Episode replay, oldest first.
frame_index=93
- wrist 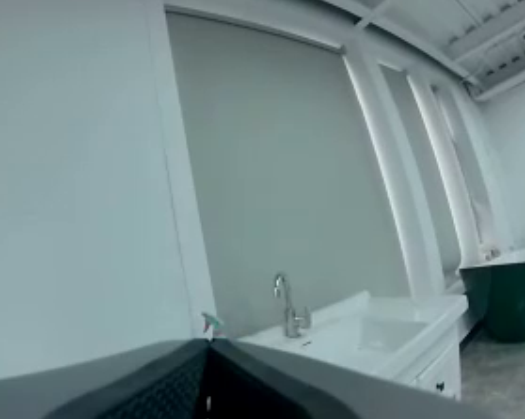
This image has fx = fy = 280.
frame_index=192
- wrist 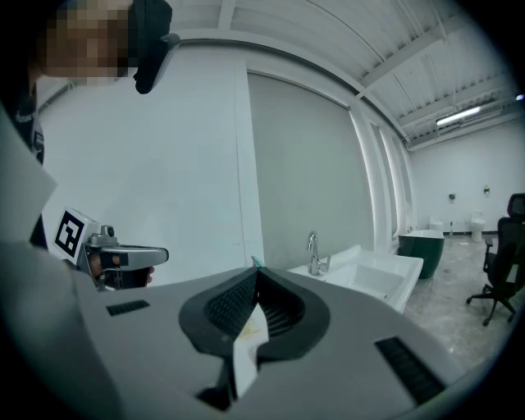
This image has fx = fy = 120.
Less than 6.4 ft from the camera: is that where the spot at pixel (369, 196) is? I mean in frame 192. Yes
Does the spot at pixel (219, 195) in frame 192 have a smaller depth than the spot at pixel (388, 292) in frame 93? Yes
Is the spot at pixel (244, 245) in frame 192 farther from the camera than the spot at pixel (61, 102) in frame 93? No
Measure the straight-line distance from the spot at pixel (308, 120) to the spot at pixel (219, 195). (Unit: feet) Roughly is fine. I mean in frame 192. 4
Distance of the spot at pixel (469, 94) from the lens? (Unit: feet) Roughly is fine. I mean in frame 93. 12
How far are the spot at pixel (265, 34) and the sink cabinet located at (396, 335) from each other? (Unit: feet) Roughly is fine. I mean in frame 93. 6
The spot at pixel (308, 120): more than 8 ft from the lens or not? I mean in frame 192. No
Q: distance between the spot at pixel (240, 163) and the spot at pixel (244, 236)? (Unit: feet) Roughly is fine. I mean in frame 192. 1
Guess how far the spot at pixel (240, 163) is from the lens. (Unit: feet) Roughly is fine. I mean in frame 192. 2
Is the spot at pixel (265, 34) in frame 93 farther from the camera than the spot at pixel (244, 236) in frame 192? Yes
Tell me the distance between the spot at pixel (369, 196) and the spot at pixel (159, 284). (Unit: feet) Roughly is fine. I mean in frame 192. 7
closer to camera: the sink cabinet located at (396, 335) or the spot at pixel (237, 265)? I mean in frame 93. sink cabinet located at (396, 335)
